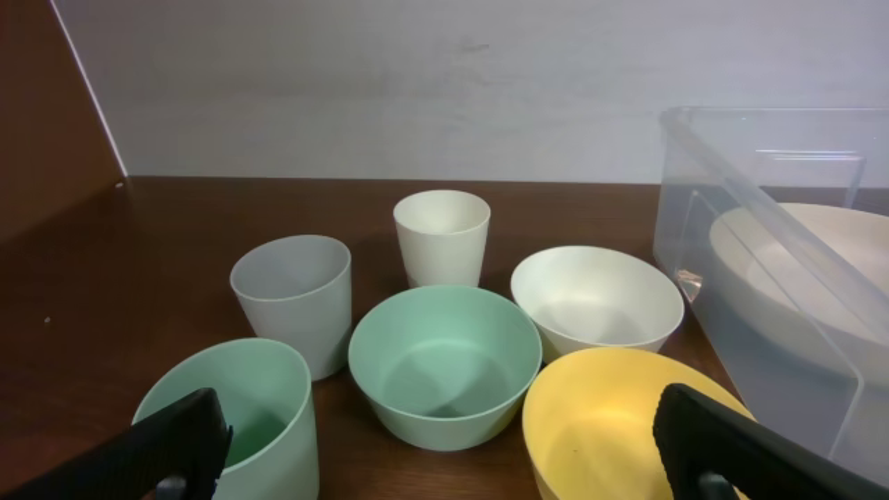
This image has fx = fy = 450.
Of the yellow bowl near (610, 415) and the mint cup near (238, 403), the fingers are closer to the mint cup.
